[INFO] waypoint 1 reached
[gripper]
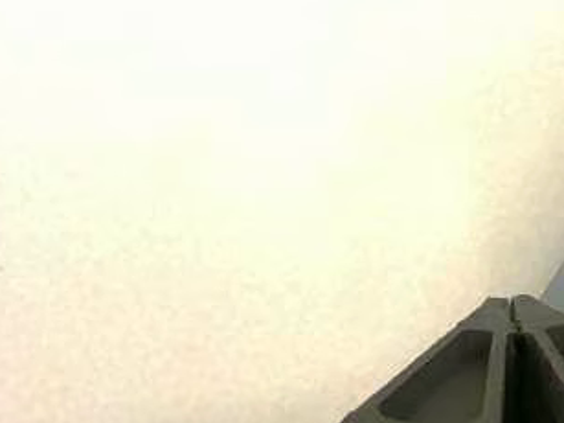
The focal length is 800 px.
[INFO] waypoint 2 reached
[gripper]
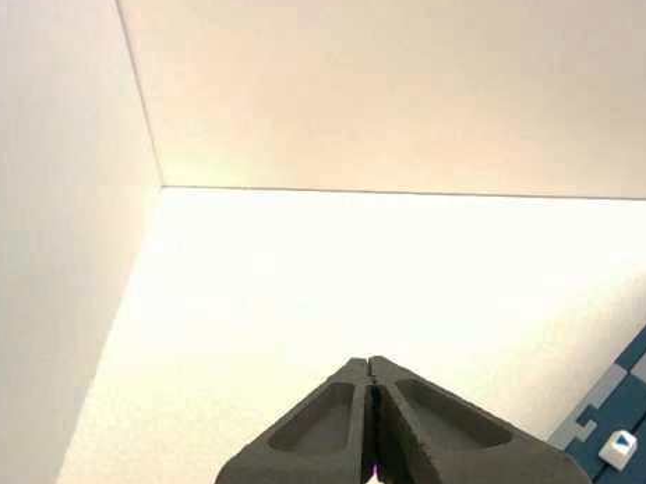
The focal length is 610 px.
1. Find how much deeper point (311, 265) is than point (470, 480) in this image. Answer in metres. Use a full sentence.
Along the depth axis, point (311, 265) lies beyond point (470, 480) by 0.471 metres.
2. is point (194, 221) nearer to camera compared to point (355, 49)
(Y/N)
N
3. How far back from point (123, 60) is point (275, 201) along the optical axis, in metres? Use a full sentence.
The depth gap between point (123, 60) and the farther point (275, 201) is 0.088 metres.
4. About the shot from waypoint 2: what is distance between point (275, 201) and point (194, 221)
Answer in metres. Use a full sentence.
The Euclidean distance from point (275, 201) to point (194, 221) measures 0.082 metres.
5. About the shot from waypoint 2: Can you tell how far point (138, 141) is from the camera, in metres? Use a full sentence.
Along the camera's viewing axis, point (138, 141) is 0.560 metres out.
